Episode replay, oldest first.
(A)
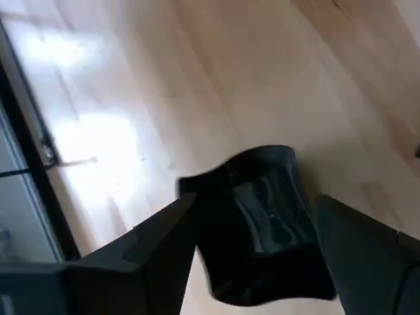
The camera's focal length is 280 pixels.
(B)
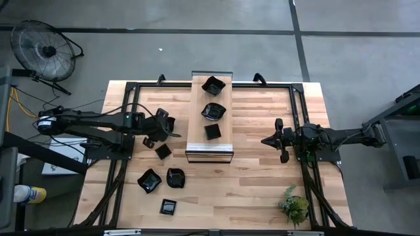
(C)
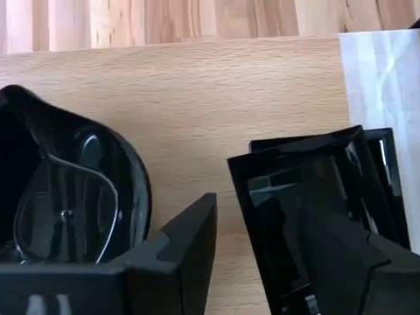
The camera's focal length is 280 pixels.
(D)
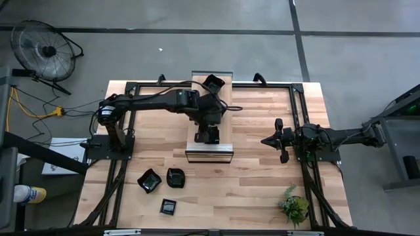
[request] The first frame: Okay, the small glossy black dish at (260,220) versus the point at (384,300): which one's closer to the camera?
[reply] The point at (384,300)
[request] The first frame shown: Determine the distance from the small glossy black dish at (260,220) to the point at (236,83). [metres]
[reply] 0.093 metres
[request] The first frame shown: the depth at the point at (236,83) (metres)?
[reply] 0.193 metres
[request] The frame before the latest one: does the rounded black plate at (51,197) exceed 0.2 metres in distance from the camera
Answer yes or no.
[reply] No
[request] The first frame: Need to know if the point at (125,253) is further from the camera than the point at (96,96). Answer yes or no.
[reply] No
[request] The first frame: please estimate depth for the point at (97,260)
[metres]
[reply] 0.059 metres
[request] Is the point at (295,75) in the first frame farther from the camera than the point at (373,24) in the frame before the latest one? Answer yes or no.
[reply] No
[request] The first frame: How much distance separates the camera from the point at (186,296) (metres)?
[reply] 0.253 metres
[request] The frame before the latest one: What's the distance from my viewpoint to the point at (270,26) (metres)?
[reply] 0.304 metres
